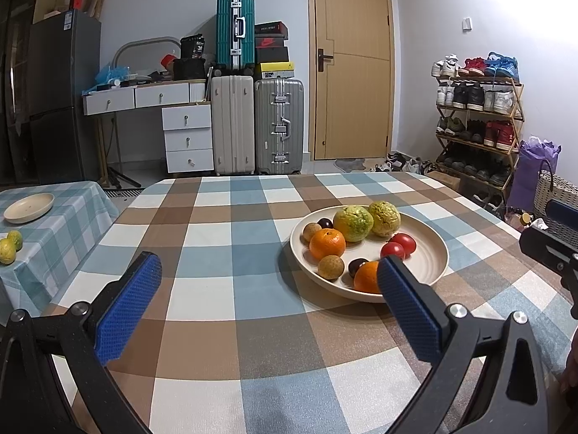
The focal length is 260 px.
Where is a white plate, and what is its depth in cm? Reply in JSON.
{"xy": [427, 263], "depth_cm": 29.8}
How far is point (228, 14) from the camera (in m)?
1.961
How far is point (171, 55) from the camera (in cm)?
208.7
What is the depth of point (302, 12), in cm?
231.0
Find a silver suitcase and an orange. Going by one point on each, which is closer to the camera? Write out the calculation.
Silver suitcase: pixel (278, 98), depth ≈ 203.7 cm
Orange: pixel (327, 241), depth ≈ 31.9 cm
Comparison: 31.9 < 203.7
Closer to the camera: orange
